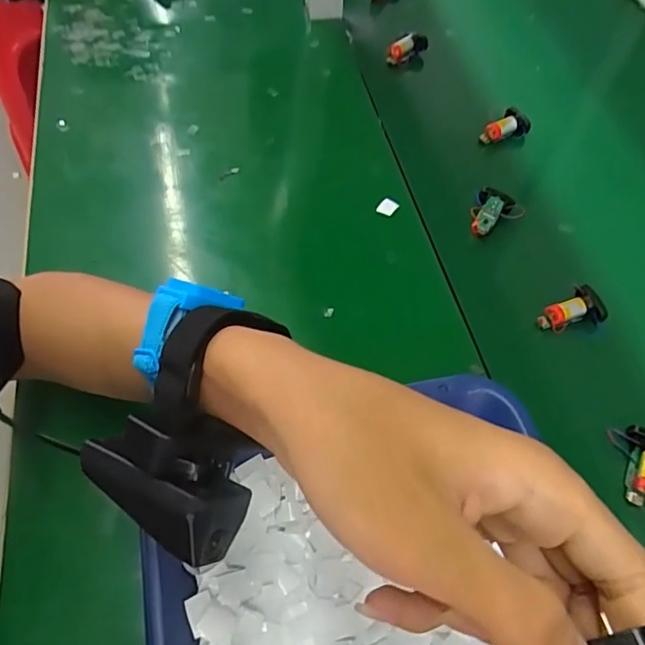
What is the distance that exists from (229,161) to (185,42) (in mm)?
212

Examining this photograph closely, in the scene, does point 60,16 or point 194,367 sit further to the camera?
point 60,16

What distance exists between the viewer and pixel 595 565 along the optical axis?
6.16 inches

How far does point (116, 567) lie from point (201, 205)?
0.997 ft

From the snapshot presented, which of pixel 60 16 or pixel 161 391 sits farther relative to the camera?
pixel 60 16

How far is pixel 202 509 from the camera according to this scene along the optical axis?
190 millimetres

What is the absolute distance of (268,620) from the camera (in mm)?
301

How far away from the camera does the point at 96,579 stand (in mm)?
321

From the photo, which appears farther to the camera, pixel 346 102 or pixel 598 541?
pixel 346 102

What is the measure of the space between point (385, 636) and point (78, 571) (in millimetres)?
183

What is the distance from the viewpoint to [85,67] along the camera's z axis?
1.897 feet

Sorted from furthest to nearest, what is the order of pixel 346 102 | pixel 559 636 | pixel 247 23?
pixel 247 23
pixel 346 102
pixel 559 636

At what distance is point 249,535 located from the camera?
33.1 cm

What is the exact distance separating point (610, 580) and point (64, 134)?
0.562m

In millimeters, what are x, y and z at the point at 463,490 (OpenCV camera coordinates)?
(40, 48, 155)

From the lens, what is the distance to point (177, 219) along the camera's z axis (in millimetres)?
476

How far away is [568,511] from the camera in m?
0.152

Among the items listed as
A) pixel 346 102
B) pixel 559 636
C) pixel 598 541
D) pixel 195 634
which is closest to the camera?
pixel 559 636

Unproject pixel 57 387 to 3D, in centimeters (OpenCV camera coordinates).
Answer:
(-16.7, 4.1, 34.2)

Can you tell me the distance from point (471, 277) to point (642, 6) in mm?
499

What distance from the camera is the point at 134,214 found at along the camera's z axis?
1.570ft

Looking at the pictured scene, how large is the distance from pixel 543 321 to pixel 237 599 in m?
0.314

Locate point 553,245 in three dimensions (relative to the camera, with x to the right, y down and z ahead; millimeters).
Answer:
(217, -73, 509)
